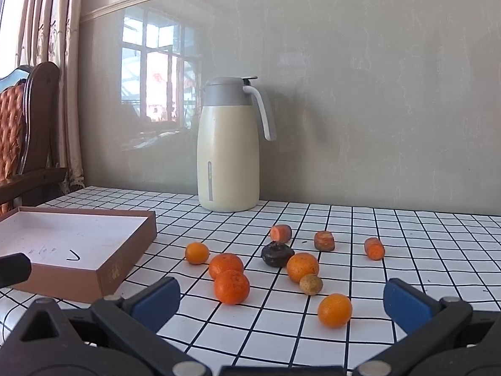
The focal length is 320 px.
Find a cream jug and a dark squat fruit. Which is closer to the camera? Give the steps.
Cream jug: at (230, 155), depth ≈ 60.9 cm
Dark squat fruit: at (277, 255), depth ≈ 41.9 cm
Depths: 41.9 < 60.9
Answer: dark squat fruit
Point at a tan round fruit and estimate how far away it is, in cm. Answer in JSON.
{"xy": [311, 284], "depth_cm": 35.0}
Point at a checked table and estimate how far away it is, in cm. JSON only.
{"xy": [480, 257], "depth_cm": 43.7}
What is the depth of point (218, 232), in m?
0.542
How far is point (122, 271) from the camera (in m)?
0.366
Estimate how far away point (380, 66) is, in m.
0.627
